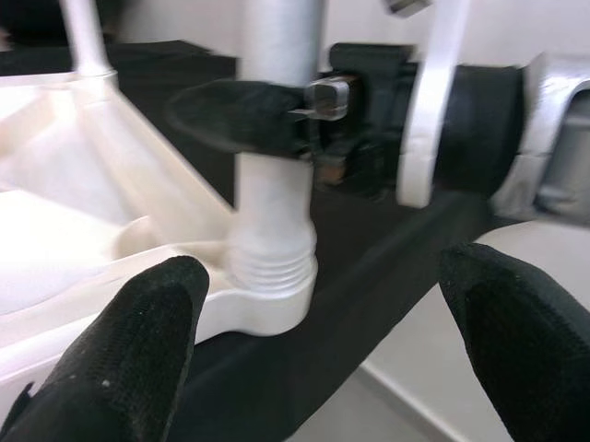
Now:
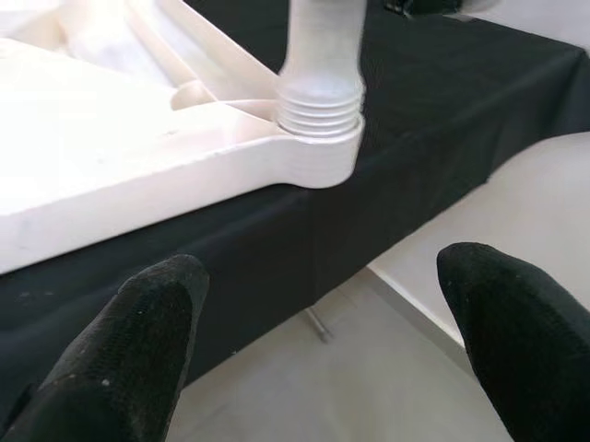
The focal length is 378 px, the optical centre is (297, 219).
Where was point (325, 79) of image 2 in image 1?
[277, 241]
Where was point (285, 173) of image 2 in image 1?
[238, 323]
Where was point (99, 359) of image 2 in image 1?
on the gripper
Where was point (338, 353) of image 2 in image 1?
out of view
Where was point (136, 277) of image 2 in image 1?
on the gripper
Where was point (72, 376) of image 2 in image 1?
on the gripper
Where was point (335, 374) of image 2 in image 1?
out of view
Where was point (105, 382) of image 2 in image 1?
on the gripper
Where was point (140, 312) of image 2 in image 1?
on the gripper
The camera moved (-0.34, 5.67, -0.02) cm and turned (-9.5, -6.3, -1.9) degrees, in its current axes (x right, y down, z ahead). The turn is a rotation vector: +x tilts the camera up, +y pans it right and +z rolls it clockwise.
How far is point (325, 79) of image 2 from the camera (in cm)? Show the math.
Match in image 1: (277, 241)
Lens distortion: small
Without the rotation = (277, 241) rotated by (9.5, 6.3, 1.9) degrees = (319, 178)
Parallax in y = 178 − 79 = 99 px
Pixels from centre = 178 − 219 = -41 px
Depth = (focal length × move down − pixels from centre × move ahead) ÷ parallax = (378 × 5.67 − (-41) × (-0.02)) ÷ 99 = (2143.26 − 0.82) ÷ 99 = 2142.44 ÷ 99 = 21.6 cm
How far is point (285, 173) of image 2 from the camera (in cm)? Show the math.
Match in image 1: (238, 323)
Lens distortion: small
Without the rotation = (238, 323) rotated by (9.5, 6.3, 1.9) degrees = (279, 256)
Parallax in y = 256 − 173 = 83 px
Pixels from centre = 256 − 219 = 37 px
Depth = (focal length × move down − pixels from centre × move ahead) ÷ parallax = (378 × 5.67 − 37 × (-0.02)) ÷ 83 = (2143.26 − (-0.74)) ÷ 83 = 2144 ÷ 83 = 25.8 cm
